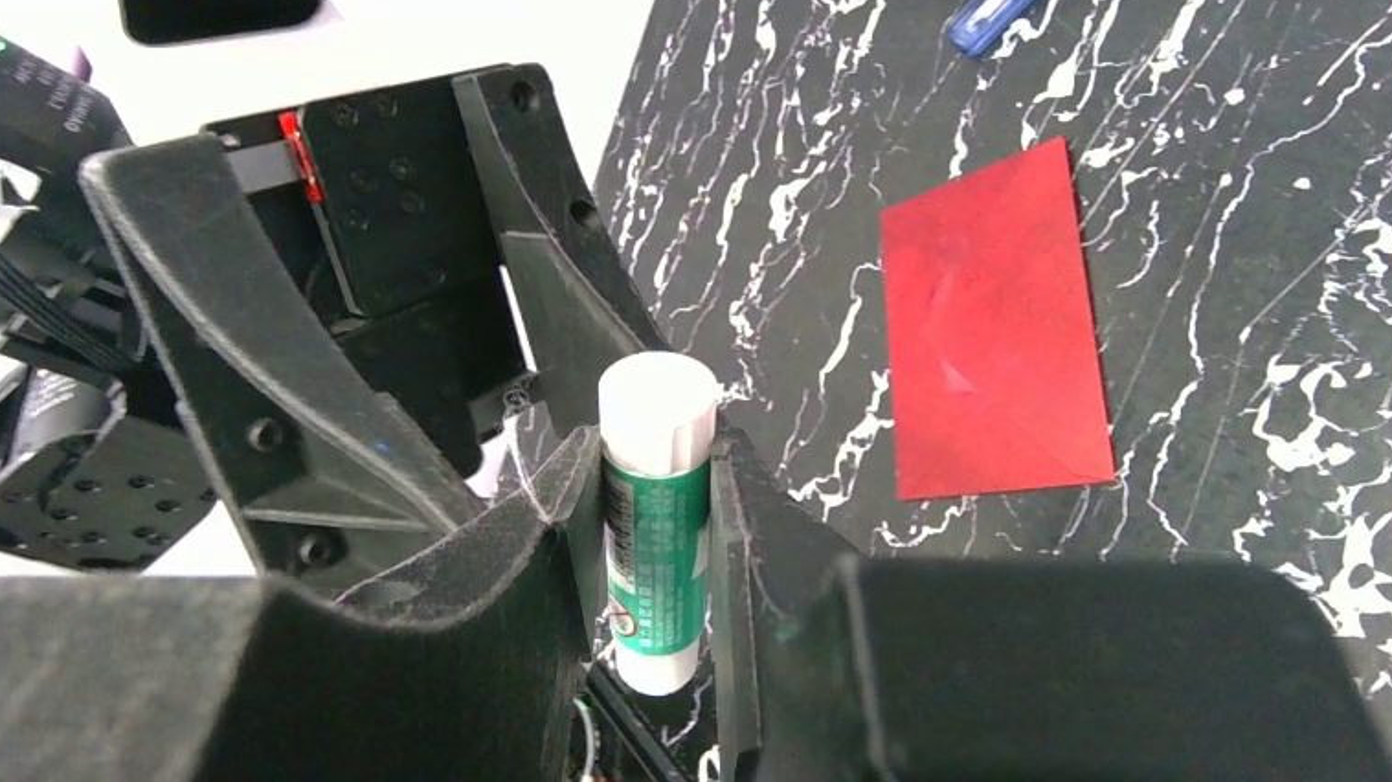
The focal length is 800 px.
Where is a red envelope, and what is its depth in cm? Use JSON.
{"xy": [992, 340], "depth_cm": 38.9}
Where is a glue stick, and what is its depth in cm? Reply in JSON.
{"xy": [656, 386], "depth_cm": 13.0}
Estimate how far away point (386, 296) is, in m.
0.19
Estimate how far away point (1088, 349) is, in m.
0.35
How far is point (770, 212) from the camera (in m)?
0.53
